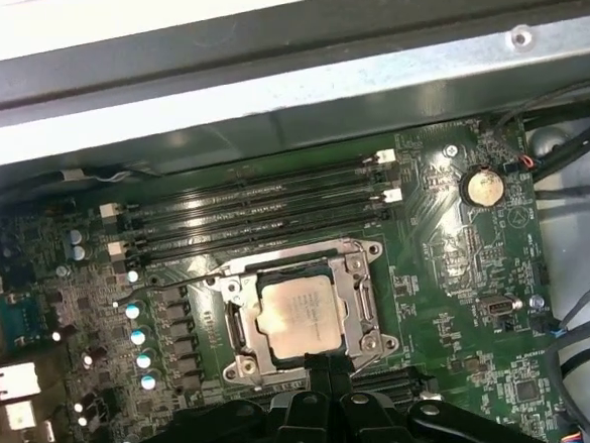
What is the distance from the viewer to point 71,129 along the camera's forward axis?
0.08 m

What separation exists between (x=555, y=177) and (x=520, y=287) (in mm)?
73

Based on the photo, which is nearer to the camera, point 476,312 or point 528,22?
point 528,22

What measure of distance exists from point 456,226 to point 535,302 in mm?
64

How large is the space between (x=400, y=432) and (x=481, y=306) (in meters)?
0.16

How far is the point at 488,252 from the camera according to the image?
0.23 m

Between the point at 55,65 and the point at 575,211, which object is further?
the point at 575,211

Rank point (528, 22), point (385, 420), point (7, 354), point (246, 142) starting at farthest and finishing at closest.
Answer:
point (7, 354) > point (246, 142) > point (385, 420) > point (528, 22)

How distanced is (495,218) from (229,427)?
19.0 cm

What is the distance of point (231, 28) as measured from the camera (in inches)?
2.88

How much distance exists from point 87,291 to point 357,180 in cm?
16.8

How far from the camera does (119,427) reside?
0.781 feet

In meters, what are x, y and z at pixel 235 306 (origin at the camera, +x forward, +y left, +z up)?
(0.229, 0.034, -0.048)

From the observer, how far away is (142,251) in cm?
22.5

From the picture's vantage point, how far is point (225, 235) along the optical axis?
0.23 meters

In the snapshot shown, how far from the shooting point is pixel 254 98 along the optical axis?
0.248 ft

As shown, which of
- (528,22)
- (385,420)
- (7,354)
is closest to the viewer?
(528,22)

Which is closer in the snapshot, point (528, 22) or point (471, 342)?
point (528, 22)

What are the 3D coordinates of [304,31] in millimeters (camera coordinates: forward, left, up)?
(73, -2, 35)

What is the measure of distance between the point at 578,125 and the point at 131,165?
259mm

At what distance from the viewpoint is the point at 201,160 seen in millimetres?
211

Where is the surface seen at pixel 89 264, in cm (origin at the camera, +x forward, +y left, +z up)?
(23.2, 11.9, -2.5)

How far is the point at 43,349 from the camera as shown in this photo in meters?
0.22
